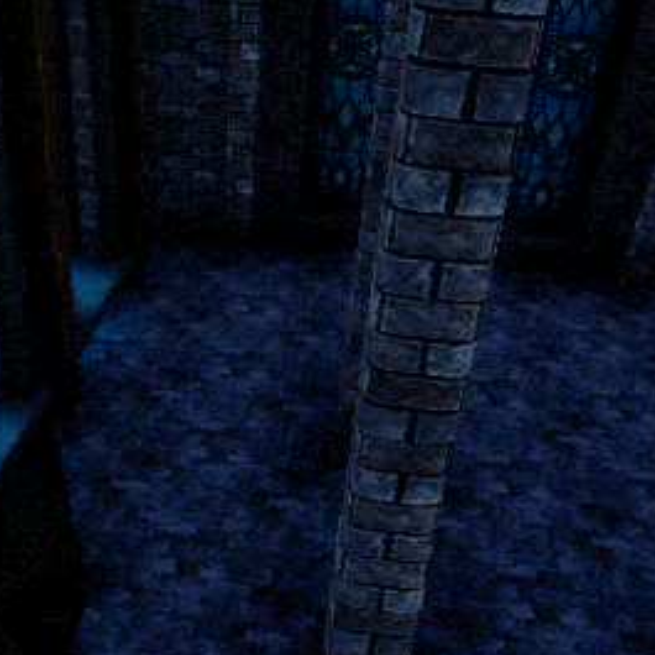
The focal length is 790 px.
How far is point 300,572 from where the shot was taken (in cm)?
678

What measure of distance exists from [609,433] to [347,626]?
5.21 m

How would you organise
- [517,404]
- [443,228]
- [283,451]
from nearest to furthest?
[443,228] → [283,451] → [517,404]

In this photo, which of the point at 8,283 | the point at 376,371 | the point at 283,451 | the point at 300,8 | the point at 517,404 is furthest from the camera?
the point at 300,8

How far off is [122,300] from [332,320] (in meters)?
2.82

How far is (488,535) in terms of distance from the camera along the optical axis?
292 inches

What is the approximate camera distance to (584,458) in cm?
852

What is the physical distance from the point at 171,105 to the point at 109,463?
18.6 feet

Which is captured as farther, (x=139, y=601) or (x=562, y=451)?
(x=562, y=451)

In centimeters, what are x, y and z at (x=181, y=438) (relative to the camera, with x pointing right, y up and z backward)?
(-153, -115, -812)

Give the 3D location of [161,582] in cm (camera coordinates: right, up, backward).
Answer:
(-139, -211, -653)

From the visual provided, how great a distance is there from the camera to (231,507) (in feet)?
24.1

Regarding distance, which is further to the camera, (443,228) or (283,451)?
(283,451)

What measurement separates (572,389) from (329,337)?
298cm

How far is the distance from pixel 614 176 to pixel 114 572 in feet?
28.9

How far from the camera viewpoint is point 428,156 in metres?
3.27

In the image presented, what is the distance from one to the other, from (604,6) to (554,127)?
1.68 meters

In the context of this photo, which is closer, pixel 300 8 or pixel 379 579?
pixel 379 579

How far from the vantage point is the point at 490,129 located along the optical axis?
3206 millimetres

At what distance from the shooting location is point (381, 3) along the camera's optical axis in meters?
10.7

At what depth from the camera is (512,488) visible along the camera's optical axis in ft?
26.3

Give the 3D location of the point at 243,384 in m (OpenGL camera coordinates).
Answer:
(-0.99, -0.65, -9.06)

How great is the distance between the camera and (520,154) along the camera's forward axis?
38.5ft
